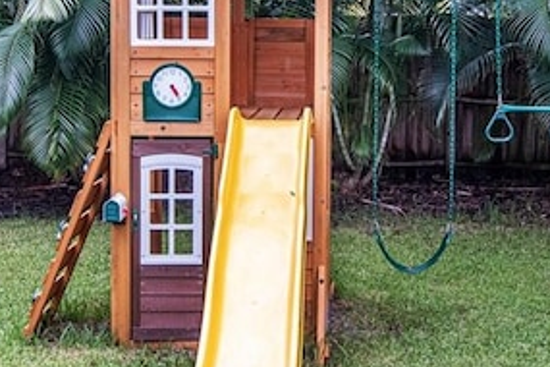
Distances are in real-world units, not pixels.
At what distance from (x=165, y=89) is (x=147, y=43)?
260 millimetres

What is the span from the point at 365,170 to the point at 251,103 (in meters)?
3.26

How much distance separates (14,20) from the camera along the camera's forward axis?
27.6 feet

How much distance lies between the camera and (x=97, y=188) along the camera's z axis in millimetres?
5106

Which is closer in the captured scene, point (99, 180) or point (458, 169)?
point (99, 180)

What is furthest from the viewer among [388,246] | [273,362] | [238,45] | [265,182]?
[388,246]

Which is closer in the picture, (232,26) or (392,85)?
(232,26)

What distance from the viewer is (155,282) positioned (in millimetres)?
5045

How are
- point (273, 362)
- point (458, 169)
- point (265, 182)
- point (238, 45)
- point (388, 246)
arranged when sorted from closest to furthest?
point (273, 362) → point (265, 182) → point (238, 45) → point (388, 246) → point (458, 169)

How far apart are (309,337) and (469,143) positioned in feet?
15.5

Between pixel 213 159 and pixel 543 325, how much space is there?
2.04 meters

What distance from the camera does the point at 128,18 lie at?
4.91m

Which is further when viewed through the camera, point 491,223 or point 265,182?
point 491,223

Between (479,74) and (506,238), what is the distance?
149 centimetres

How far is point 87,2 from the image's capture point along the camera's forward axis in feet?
24.9

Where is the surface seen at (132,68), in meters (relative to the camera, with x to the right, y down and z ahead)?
(-0.73, -0.59, 4.97)

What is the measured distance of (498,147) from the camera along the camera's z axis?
930 centimetres

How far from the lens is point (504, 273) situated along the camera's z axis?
6414 mm

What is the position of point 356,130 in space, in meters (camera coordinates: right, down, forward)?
(0.74, -0.48, 8.71)

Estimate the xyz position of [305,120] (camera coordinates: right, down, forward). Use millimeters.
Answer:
(156, -315, 4796)

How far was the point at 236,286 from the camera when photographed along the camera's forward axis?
13.5ft

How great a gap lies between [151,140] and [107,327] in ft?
3.58

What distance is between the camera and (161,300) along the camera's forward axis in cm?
505
